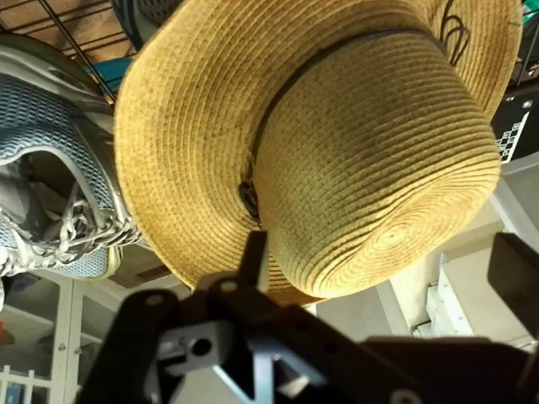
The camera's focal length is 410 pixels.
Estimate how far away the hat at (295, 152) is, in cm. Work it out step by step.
Actual size ≈ 21.1 cm
Edge pixels: (115, 152), (497, 152)
Size in pixels = 497 − 115 = 382 px
Distance from the camera = focal length × actual size ÷ size in pixels = 410 × 21.1 ÷ 382 = 22.6 cm
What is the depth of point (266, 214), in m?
0.282
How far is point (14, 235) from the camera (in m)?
0.301
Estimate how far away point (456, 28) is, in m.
0.262
